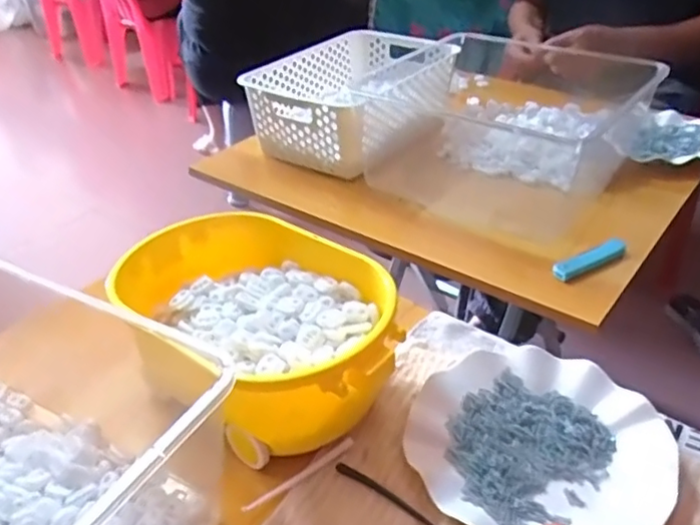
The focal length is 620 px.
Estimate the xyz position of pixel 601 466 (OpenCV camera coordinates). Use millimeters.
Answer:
(185, 150, 460)

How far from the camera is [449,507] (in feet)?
1.361

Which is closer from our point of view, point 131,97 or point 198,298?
point 198,298

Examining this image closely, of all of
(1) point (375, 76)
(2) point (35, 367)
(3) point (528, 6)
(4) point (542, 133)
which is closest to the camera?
(2) point (35, 367)

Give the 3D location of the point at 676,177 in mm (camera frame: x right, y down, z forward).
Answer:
(435, -113, 833)

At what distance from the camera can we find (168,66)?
2.493 meters

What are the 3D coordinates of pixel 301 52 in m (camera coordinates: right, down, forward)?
(-0.076, -0.326, 0.970)

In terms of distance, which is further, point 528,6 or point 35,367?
point 528,6

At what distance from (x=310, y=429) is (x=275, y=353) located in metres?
0.064

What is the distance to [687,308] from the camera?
1.405m

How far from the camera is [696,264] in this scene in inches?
54.54

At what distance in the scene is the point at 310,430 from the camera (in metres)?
0.451

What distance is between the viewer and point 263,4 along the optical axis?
5.035ft

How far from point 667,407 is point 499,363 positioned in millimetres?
808

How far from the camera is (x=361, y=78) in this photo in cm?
104.8

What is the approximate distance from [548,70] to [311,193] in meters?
0.618

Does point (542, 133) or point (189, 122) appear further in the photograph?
point (189, 122)

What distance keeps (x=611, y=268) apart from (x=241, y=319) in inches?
15.96

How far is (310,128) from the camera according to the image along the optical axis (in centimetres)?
82.8

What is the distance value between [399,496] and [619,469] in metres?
0.163

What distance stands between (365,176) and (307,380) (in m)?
0.456

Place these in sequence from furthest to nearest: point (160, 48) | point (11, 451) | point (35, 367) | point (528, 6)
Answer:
1. point (160, 48)
2. point (528, 6)
3. point (35, 367)
4. point (11, 451)

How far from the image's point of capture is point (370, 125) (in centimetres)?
83.2
